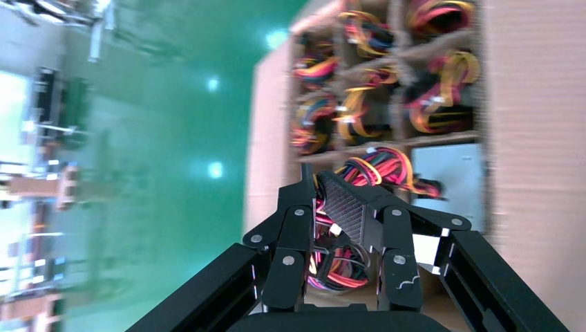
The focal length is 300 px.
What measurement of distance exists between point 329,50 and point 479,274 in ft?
1.287

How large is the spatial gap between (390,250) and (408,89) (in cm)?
27.1

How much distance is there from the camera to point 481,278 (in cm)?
9.4

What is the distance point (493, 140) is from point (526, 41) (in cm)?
9.2

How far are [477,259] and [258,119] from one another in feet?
1.539

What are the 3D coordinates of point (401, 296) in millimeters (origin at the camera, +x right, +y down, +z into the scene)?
(30, 35, 83)

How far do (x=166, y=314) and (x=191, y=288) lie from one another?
10 millimetres

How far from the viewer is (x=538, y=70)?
0.248 meters

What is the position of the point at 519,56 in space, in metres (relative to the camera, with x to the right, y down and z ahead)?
(0.195, -0.098, 0.257)

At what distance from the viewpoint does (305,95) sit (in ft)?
1.469

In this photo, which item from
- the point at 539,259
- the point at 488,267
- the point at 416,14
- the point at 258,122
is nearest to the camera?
the point at 488,267

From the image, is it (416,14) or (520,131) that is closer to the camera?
(520,131)

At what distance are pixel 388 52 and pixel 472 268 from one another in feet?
1.034

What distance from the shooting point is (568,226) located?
224mm

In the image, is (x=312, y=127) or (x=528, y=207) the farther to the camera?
(x=312, y=127)

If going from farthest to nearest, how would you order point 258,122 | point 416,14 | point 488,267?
point 258,122
point 416,14
point 488,267

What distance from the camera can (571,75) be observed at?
9.45 inches

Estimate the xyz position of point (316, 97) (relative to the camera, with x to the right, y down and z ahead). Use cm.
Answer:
(3.2, -10.2, 42.7)

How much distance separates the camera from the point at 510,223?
24.1 cm

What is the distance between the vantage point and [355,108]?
1.161 ft

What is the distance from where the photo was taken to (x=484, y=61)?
0.889 ft

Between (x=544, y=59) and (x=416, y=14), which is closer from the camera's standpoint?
(x=544, y=59)

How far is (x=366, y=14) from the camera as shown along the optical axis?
0.354 metres
